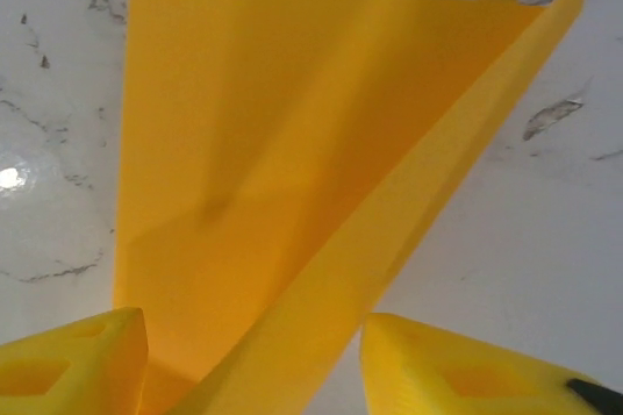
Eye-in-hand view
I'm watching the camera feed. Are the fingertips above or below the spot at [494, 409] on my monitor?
above
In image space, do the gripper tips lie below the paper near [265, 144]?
yes
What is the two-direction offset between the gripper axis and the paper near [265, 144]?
right by 0.002 metres / up by 0.031 metres
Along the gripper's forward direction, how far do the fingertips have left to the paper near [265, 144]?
0.026 metres
